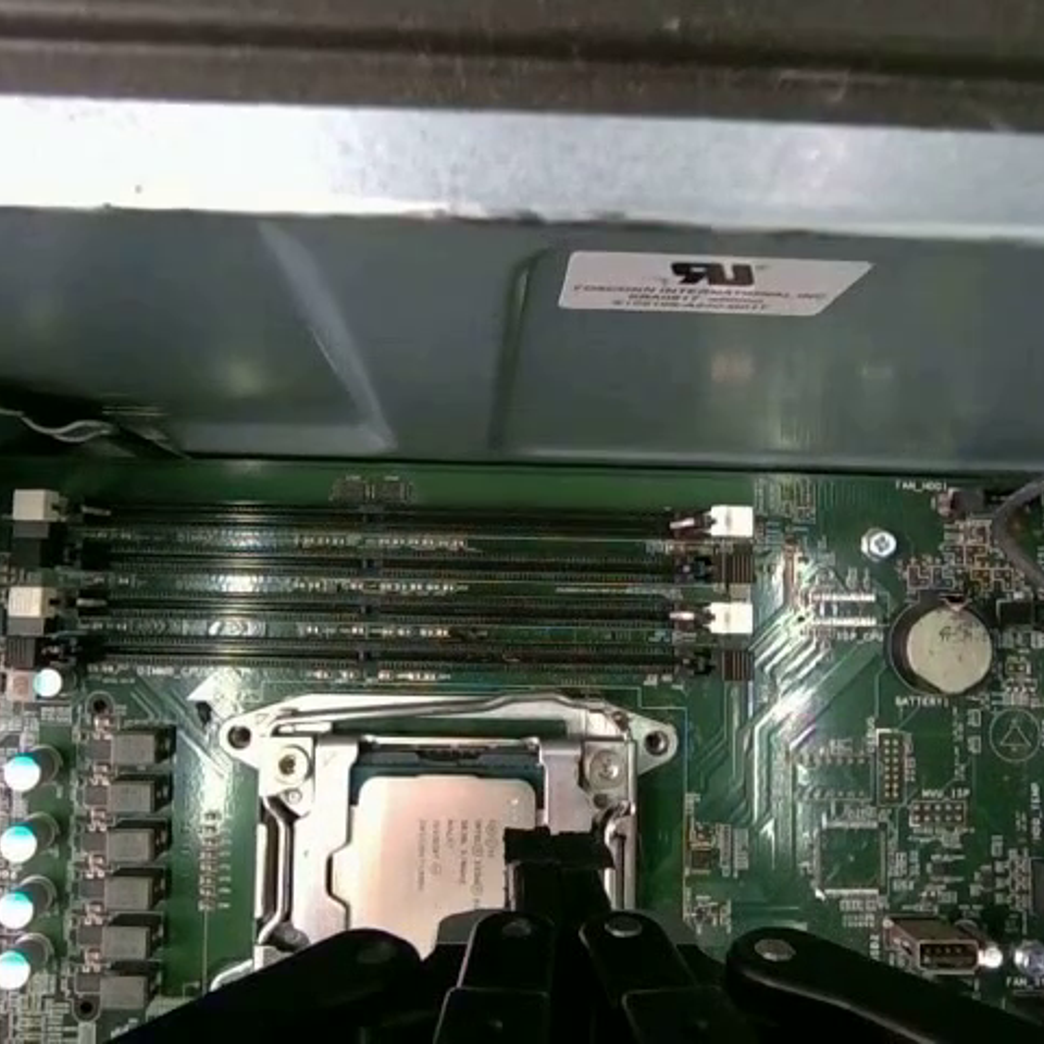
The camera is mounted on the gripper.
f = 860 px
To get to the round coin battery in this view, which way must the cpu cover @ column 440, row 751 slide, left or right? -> Right.
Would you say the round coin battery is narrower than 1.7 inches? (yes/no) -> Yes.
